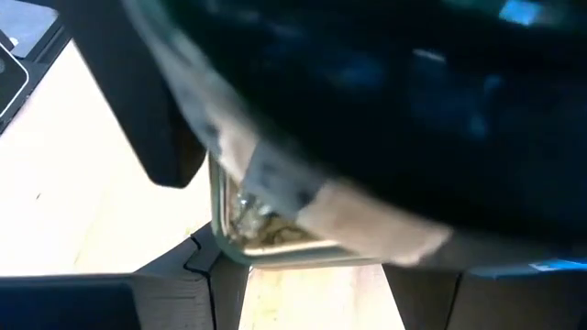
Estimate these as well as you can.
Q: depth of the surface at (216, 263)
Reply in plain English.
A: The surface at (216, 263) sits about 6.3 cm away.
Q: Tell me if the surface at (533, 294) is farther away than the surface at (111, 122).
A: No
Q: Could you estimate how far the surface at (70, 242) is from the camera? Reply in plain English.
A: Approximately 17.3 cm.
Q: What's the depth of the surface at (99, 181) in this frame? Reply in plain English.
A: The depth is 19.3 cm.
